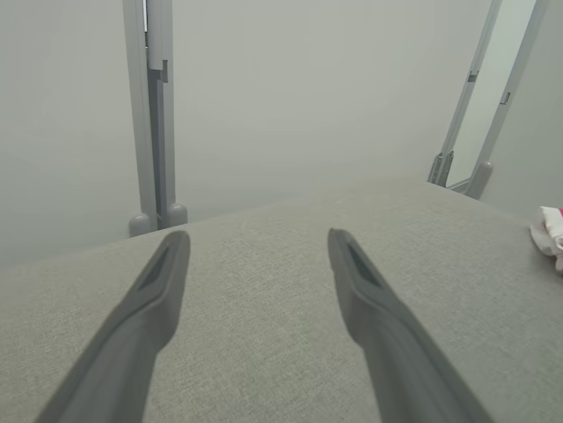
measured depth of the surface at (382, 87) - 890 mm
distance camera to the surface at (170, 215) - 683 mm
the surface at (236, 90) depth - 649 mm
